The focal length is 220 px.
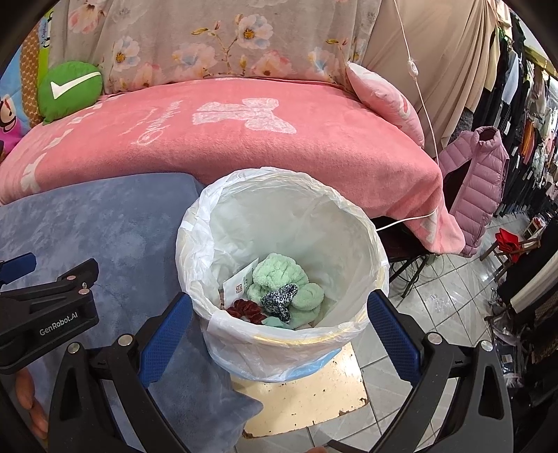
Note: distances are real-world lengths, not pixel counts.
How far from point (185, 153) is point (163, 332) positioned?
1.133 feet

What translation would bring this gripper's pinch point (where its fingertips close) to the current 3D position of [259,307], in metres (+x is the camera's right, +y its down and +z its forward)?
(-0.037, 0.090, 0.229)

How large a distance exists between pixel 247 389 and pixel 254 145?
44.9 centimetres

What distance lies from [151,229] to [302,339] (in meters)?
0.231

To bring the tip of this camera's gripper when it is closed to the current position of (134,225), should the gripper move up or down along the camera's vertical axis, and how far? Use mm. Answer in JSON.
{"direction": "up", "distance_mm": 49}

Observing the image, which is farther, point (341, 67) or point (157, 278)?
point (341, 67)

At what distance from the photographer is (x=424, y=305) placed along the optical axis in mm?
1066

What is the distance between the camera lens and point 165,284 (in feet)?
0.684

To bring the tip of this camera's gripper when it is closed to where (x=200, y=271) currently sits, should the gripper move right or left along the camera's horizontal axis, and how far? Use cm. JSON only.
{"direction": "left", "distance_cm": 7.6}

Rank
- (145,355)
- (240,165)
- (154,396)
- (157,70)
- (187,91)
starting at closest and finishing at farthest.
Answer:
(145,355) < (154,396) < (240,165) < (187,91) < (157,70)

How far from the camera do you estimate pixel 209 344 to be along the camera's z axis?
0.210 m

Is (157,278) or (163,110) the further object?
(163,110)

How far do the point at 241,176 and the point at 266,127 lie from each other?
0.165 meters

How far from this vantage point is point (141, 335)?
0.067 meters

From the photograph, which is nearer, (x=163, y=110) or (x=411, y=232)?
(x=163, y=110)

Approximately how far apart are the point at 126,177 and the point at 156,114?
0.223 m

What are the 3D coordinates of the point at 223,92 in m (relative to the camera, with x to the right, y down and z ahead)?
(-0.183, -0.451, 0.564)

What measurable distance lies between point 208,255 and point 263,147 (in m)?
0.242

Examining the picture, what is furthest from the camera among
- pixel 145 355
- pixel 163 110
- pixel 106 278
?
pixel 163 110

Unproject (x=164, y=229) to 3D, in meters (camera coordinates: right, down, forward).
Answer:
(-0.155, -0.006, 0.259)

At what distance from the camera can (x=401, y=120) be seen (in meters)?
0.665

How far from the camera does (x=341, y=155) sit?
0.406m

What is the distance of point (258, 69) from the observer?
75.9cm

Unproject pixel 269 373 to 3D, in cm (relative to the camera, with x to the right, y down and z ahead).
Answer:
(-1.2, 15.5, 20.5)

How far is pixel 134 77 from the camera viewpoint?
61.0 cm

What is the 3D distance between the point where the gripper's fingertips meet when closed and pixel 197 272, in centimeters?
9.8

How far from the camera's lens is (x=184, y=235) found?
215 millimetres
